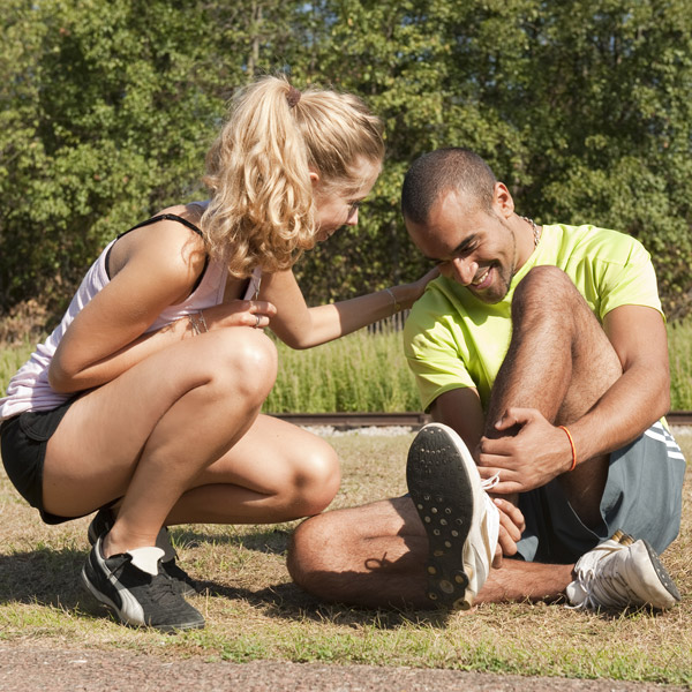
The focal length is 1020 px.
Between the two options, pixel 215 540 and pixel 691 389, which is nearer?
pixel 215 540

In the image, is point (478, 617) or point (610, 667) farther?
point (478, 617)

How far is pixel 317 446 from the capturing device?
11.7ft

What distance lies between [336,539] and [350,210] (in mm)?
1108

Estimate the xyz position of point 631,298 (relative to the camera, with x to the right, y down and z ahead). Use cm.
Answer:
(96, -16, 343)

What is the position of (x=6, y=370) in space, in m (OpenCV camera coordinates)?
(-4.12, 0.30, 12.38)

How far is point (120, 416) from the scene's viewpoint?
3113 millimetres

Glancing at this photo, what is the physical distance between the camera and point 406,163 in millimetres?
24203

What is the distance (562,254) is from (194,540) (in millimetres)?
2046

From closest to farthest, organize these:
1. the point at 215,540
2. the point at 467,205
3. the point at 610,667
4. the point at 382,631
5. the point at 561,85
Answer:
the point at 610,667
the point at 382,631
the point at 467,205
the point at 215,540
the point at 561,85

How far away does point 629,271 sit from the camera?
3.48 metres

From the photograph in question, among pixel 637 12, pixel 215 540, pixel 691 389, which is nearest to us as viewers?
pixel 215 540

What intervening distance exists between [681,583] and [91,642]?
1972 millimetres

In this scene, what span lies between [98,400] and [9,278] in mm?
26089

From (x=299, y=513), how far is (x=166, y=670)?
1055 mm

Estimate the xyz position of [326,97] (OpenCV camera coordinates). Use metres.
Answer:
(-0.06, -0.82, 3.36)

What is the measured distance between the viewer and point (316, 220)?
10.9ft

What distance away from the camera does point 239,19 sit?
25.3 meters

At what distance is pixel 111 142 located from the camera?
74.9ft

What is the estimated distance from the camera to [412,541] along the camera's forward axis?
11.2 feet

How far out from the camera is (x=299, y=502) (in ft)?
11.6

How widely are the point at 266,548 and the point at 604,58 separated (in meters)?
23.9

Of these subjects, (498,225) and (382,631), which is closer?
(382,631)
